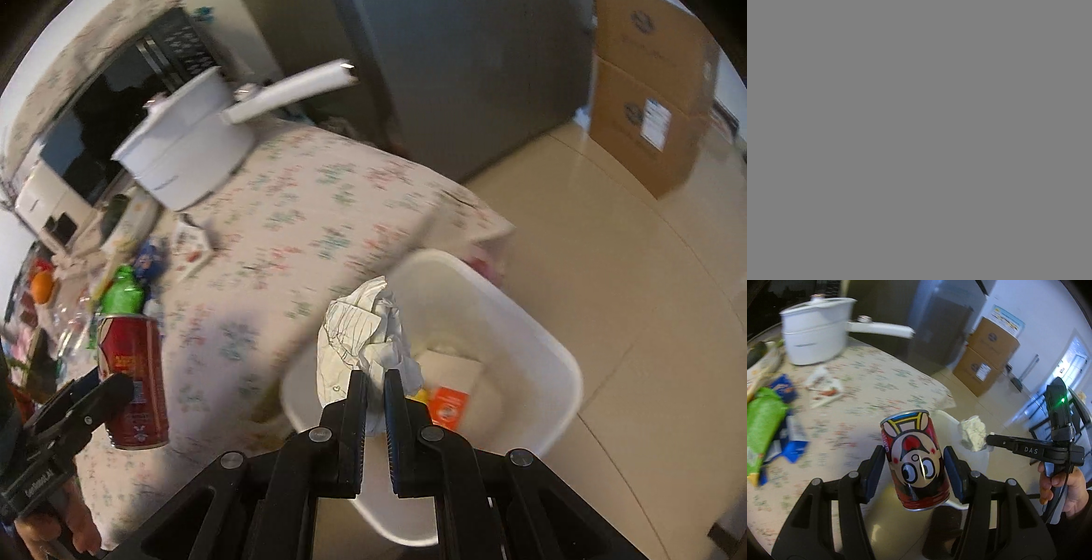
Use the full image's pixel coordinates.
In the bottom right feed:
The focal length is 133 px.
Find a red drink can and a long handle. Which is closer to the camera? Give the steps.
Red drink can: at (916, 463), depth ≈ 9.3 cm
Long handle: at (885, 329), depth ≈ 33.6 cm
Comparison: 9.3 < 33.6
Answer: red drink can
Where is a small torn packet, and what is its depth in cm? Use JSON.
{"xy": [822, 383], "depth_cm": 22.6}
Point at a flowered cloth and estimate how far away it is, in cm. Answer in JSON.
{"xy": [881, 387], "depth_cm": 30.1}
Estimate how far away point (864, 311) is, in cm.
49.3
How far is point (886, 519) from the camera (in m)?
0.368
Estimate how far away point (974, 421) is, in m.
0.224
